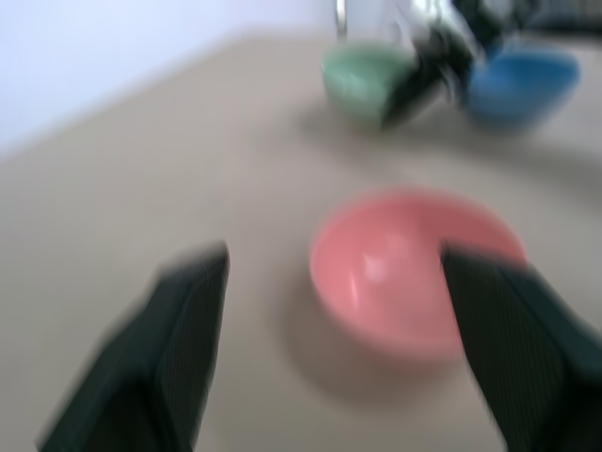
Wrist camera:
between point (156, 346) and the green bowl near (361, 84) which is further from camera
The green bowl near (361, 84), I'd say.

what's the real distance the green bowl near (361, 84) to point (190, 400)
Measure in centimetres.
roughly 49.0 centimetres

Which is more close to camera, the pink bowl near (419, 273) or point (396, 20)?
The pink bowl near (419, 273), by the look of it.

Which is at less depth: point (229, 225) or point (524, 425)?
It looks like point (524, 425) is nearer.

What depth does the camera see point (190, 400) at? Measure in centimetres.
Maybe 7.0 centimetres.

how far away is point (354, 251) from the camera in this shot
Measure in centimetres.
The depth is 28.2 centimetres.

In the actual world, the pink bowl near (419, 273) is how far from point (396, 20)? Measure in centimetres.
Around 24.1 centimetres, point to point.

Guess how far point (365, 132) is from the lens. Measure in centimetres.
The depth is 46.6 centimetres.

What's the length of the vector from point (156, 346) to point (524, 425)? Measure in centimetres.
Somewhere around 6.6 centimetres.

